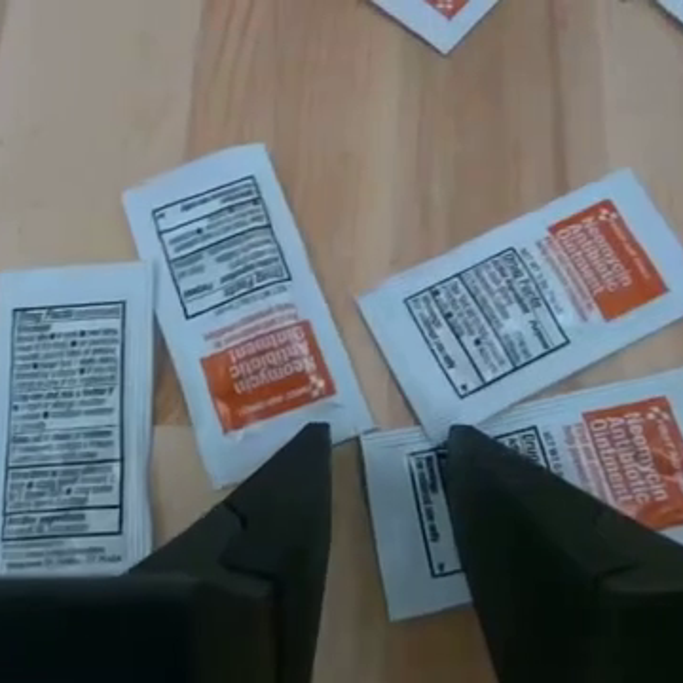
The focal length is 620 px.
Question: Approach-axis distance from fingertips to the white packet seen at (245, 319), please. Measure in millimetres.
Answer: Approx. 13 millimetres.

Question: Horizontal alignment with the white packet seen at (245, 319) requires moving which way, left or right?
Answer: I'm going with left.

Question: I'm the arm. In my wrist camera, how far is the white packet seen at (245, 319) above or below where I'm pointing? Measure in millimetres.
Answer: The white packet seen at (245, 319) is 19 millimetres up.

